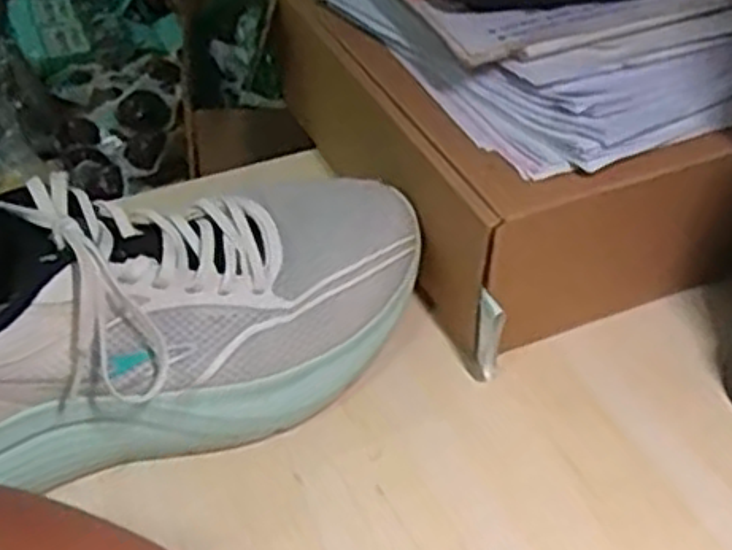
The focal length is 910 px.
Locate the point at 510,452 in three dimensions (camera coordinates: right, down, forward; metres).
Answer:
(0.063, 0.078, 0.405)

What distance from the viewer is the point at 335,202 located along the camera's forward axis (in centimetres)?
43.4

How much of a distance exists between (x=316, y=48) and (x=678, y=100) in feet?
0.701

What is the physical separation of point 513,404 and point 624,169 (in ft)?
0.384

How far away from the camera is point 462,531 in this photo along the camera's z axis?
0.378 meters

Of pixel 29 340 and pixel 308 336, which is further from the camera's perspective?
pixel 308 336

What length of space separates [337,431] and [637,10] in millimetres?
255

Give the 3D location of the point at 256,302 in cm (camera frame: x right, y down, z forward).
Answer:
(-4.9, 1.3, 40.5)

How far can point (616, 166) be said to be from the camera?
411 millimetres

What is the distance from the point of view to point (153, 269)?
1.223ft

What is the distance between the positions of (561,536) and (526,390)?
0.076 m

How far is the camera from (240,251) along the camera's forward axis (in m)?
0.408

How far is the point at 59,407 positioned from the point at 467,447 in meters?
0.177

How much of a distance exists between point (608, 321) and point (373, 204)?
13.4 cm

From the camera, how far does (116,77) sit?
1233 mm

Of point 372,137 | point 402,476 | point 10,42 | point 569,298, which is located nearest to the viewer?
point 402,476

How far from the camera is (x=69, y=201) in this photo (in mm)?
366

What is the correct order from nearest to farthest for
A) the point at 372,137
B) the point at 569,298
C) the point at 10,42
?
the point at 569,298 → the point at 372,137 → the point at 10,42

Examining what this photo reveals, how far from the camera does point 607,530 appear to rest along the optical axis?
1.247 ft

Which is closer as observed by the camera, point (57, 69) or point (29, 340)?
point (29, 340)

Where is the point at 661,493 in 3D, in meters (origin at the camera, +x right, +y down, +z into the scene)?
(0.124, 0.092, 0.392)

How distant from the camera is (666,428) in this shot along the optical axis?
417 mm
